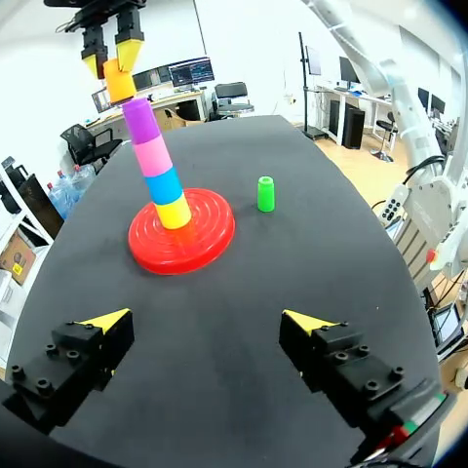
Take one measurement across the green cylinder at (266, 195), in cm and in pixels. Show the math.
Physical size ≈ 5.7 cm
Opposite edges: (266, 175), (266, 212)
Size in pixels = 212 - 175 = 37 px
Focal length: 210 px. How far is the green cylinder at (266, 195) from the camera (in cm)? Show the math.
Depth = focal length * physical size / size in pixels = 210 * 5.7 / 37 = 32.4 cm
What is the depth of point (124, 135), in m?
2.831
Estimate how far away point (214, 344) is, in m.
0.197
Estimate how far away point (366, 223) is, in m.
0.264
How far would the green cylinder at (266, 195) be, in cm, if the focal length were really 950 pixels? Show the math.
Depth = focal length * physical size / size in pixels = 950 * 5.7 / 37 = 146.4 cm
